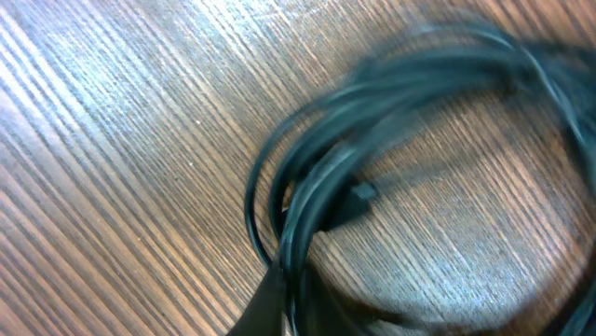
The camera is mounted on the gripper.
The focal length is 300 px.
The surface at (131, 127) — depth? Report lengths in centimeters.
I'd say 10.9 cm.
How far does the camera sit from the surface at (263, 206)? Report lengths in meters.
The surface at (263, 206) sits about 0.108 m away.
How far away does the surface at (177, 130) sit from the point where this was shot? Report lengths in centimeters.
About 10.7 cm from the camera.
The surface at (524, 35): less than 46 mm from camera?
No.
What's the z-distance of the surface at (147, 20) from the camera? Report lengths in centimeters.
It's about 10.0 cm away.
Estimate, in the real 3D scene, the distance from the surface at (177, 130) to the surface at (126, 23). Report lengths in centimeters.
Looks like 3.9 cm.
